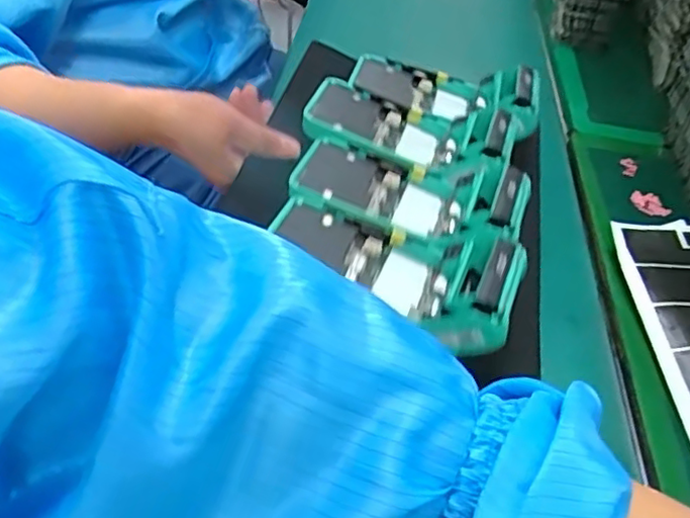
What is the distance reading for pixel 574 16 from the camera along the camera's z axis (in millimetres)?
793

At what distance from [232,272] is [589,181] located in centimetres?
43.2

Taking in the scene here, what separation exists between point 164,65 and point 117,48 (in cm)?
5.4

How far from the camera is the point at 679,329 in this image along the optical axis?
455mm

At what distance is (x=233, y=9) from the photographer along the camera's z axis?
0.898 meters

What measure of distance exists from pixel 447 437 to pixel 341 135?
1.102 ft

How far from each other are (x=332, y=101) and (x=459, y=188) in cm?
15.4

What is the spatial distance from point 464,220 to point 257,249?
0.232 meters

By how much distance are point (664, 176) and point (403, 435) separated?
20.58 inches

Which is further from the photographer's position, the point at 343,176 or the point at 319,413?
the point at 343,176

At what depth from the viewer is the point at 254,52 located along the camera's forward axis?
91.0 cm

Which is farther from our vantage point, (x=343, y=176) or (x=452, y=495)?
(x=343, y=176)

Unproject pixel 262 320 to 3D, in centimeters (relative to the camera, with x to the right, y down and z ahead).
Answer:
(-2.9, 2.2, 23.4)

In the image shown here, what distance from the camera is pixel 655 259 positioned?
508 millimetres

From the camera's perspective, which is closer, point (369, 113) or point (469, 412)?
point (469, 412)

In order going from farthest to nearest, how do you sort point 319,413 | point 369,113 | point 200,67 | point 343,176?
point 200,67
point 369,113
point 343,176
point 319,413

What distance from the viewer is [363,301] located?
264 millimetres

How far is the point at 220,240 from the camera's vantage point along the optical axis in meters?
0.279

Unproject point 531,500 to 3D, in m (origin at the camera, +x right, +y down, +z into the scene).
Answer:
(0.064, 0.082, 0.221)

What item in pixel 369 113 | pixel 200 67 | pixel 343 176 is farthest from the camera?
pixel 200 67

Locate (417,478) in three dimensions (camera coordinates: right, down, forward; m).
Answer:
(0.026, 0.080, 0.237)

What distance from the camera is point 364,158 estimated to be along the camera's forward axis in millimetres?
533

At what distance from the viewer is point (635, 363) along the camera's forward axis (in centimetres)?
45.5
